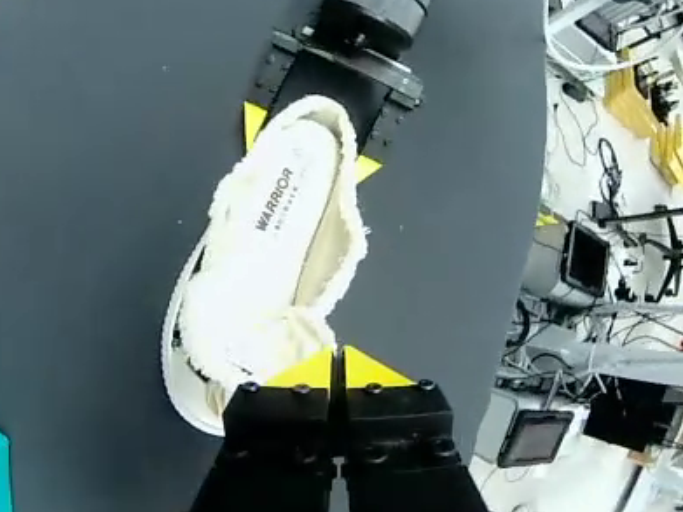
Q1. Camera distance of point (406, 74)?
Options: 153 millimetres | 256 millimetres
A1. 256 millimetres

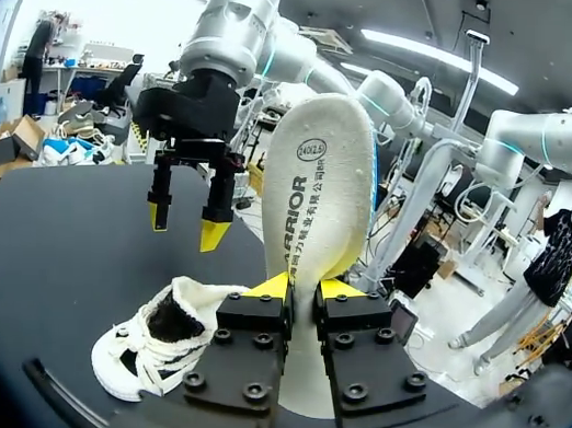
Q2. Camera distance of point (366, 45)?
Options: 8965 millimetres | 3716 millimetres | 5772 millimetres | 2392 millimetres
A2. 3716 millimetres

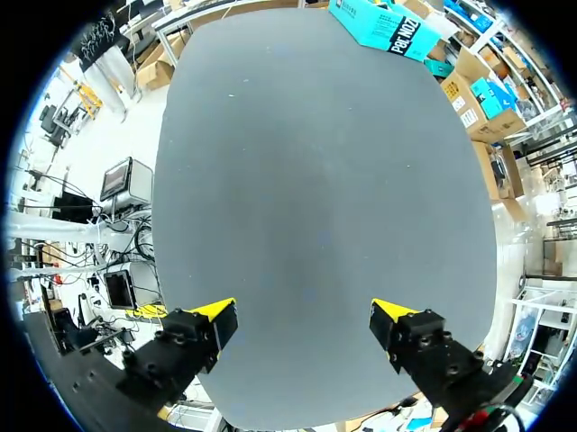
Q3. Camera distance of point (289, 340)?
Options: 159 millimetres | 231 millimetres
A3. 231 millimetres

